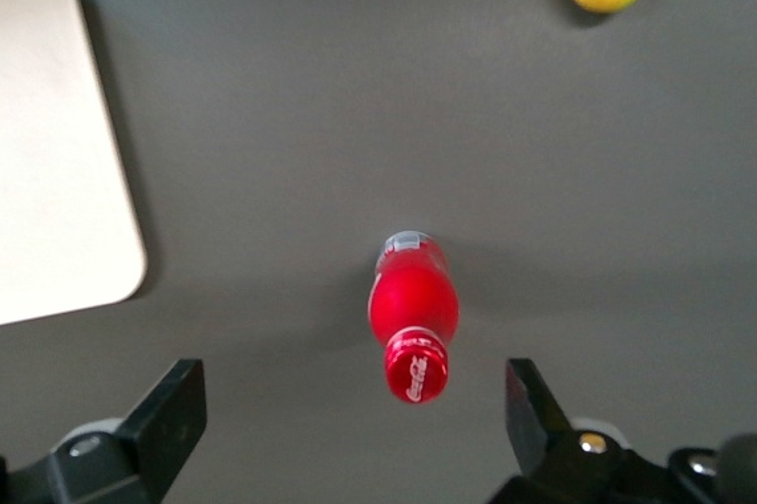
Question: Sideways move to line up with the red-capped bottle at (412, 308), please. I need it in centimetres. Answer in JSON. Positive means right.
Answer: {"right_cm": 2.4}

Question: How much farther forward along the gripper's pointing direction is the red-capped bottle at (412, 308) than the fingertips? I need it in centimetres. Answer in JSON.
Answer: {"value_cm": 9.6}

